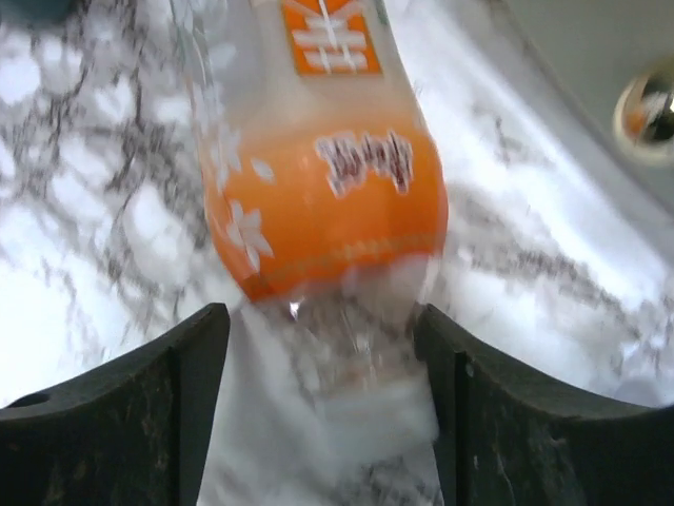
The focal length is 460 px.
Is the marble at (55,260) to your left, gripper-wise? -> yes
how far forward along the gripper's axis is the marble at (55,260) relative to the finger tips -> 2.6 cm
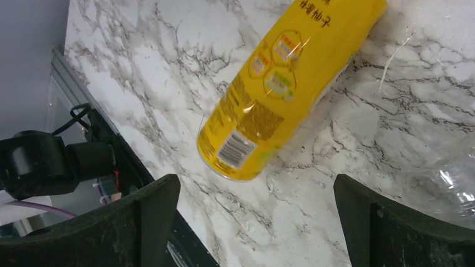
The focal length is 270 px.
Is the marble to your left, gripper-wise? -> no
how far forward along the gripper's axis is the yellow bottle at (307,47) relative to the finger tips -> 7.4 cm
